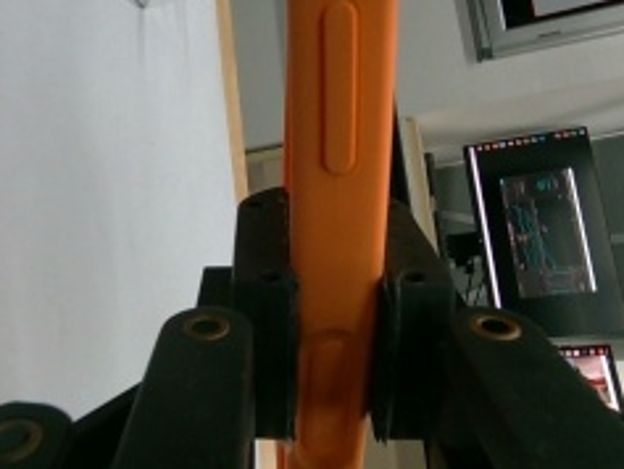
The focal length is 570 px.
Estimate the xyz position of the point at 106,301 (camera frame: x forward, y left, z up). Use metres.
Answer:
(0.264, 0.097, -0.031)

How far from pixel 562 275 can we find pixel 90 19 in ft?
5.664

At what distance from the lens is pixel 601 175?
1920 mm

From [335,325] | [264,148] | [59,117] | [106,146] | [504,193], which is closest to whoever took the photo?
[335,325]

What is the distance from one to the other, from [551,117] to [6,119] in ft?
5.490

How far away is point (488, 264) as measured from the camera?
1813 mm

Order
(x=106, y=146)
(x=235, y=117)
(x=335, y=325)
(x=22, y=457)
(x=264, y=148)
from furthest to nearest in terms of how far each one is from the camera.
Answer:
(x=264, y=148)
(x=235, y=117)
(x=106, y=146)
(x=335, y=325)
(x=22, y=457)

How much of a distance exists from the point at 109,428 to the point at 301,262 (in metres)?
0.031

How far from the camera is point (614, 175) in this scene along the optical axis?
1911mm

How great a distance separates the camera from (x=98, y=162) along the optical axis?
0.270m

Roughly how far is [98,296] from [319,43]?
221 millimetres

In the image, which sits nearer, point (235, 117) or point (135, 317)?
point (135, 317)

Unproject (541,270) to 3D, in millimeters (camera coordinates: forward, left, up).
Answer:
(1776, -682, -104)

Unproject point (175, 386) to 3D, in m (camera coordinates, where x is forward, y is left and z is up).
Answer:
(0.061, 0.015, -0.016)

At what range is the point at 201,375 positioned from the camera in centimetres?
6.3

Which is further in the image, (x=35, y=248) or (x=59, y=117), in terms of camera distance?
(x=59, y=117)

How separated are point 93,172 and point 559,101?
1481 mm

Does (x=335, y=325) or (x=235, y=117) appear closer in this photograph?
(x=335, y=325)

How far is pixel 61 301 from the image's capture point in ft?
0.761

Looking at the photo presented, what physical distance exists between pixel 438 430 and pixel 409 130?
1436 mm

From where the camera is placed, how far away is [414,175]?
146.0 centimetres

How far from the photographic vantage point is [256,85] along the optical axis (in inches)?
61.70

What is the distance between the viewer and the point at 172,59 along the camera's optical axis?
1.208 feet
